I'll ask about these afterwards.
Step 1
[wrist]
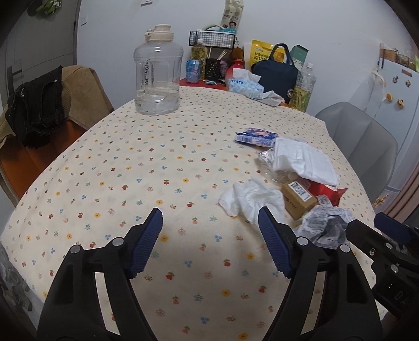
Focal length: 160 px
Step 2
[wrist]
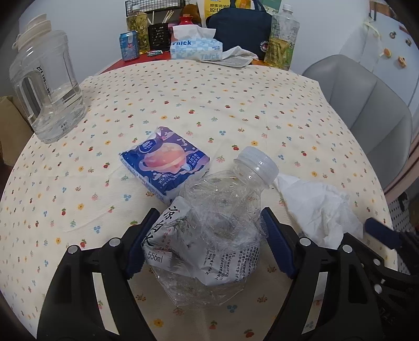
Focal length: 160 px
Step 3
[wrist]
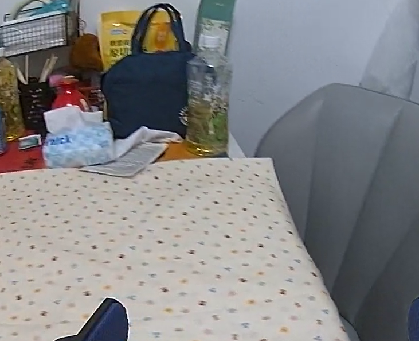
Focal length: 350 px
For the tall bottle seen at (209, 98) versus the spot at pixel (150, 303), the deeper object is the tall bottle seen at (209, 98).
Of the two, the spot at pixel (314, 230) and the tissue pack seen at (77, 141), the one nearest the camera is the tissue pack seen at (77, 141).
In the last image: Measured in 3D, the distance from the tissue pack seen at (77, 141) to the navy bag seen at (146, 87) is 188 millimeters.
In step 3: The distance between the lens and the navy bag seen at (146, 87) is 727 millimeters.
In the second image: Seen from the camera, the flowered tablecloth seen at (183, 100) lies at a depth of 229 millimeters.
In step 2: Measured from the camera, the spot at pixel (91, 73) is 694 millimeters away.
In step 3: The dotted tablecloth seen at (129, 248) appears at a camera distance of 441 millimeters.
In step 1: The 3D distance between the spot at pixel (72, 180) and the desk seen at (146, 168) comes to 127 millimeters.
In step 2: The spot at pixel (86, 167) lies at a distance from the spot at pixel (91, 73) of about 1018 millimeters.
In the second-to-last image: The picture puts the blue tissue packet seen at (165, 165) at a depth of 131 millimeters.
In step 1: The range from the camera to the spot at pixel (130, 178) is 205 millimeters.
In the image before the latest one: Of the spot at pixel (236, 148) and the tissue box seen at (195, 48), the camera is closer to the spot at pixel (236, 148).
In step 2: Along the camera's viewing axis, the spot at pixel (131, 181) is 141 millimeters out.
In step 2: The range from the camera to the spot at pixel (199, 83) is 273 millimeters.
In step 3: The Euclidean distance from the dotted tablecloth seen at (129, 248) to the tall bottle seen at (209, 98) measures 341 millimeters.
